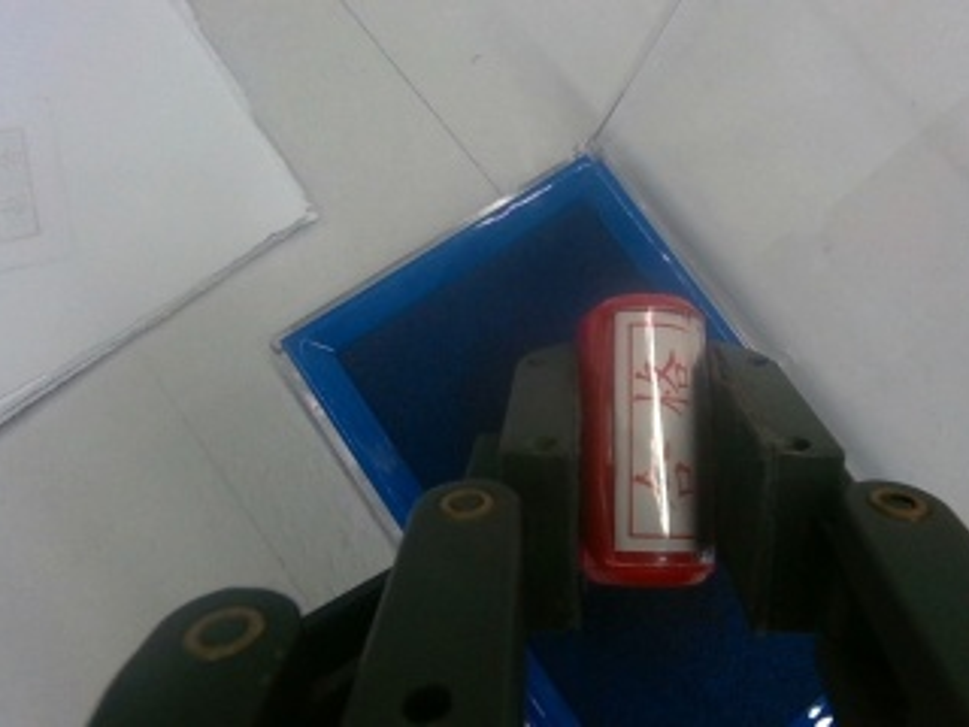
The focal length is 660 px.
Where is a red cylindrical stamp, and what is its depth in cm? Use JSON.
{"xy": [643, 498], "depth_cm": 8.8}
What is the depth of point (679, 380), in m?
0.092
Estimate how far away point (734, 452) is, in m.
0.083
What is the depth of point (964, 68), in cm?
18.9
